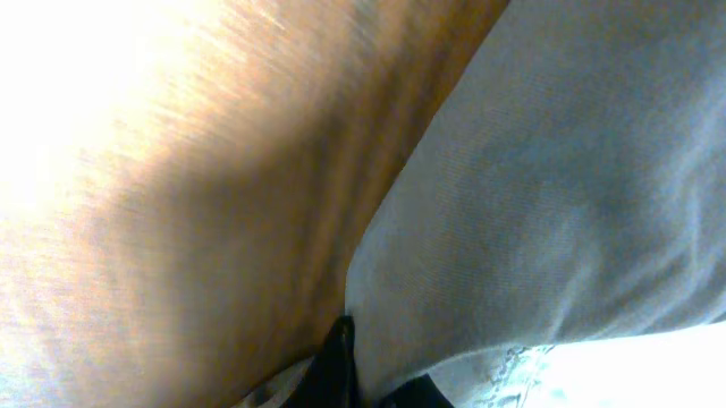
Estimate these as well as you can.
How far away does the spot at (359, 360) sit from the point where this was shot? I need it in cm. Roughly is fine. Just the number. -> 7
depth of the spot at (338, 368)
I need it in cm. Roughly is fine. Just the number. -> 7
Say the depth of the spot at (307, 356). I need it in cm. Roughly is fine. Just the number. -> 12
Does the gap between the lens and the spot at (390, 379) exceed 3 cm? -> yes
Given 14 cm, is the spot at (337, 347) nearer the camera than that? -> yes
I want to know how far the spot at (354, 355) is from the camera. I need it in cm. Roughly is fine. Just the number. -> 7
